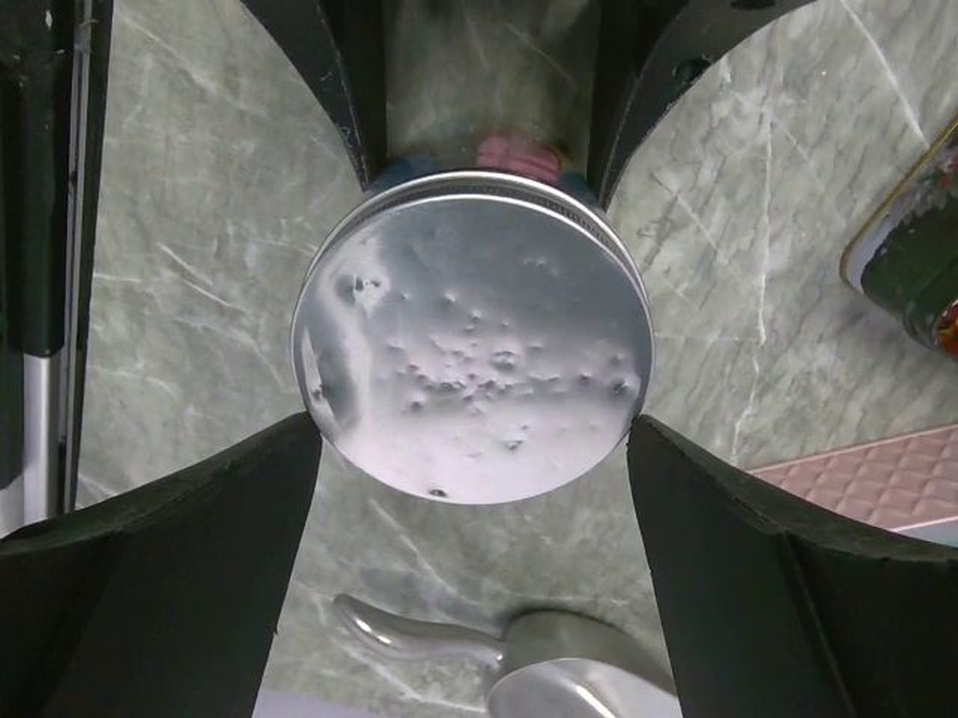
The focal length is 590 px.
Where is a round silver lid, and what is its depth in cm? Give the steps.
Location: (473, 325)
Endpoints: (292, 337), (651, 337)
Span in pixels = 651 - 292 = 359 px
Real span ≈ 7.9 cm
Depth = focal length · real span / span in pixels = 590 · 7.9 / 359 = 13.0 cm
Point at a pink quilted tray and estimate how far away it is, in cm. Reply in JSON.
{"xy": [895, 485], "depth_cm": 25.0}
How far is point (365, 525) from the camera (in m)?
0.303
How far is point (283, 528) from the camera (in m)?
0.125
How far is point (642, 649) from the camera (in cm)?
34.5
